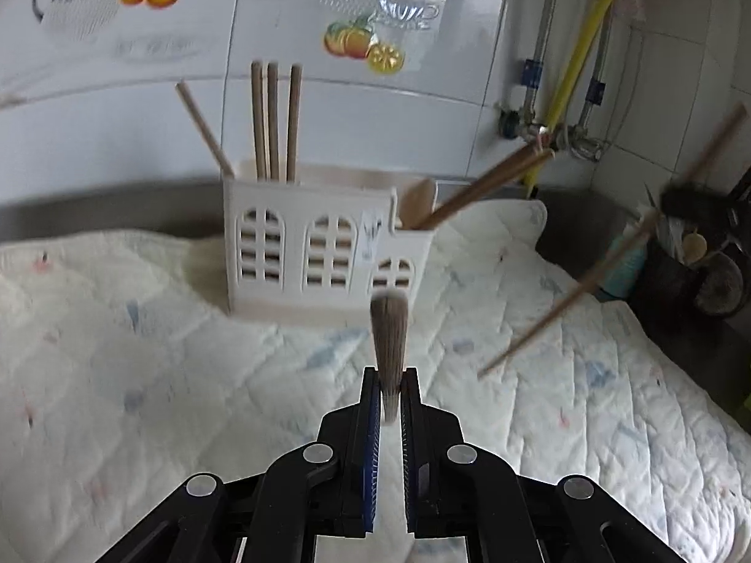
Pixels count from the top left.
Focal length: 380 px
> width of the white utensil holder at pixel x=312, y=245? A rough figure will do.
Approximately 19 centimeters.
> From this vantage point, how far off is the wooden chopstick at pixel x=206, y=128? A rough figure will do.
Approximately 25 centimeters.
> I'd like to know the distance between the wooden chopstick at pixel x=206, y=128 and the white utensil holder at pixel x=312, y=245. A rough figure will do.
Approximately 14 centimeters.
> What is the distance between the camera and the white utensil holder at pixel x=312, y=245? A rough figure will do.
Approximately 32 centimeters.
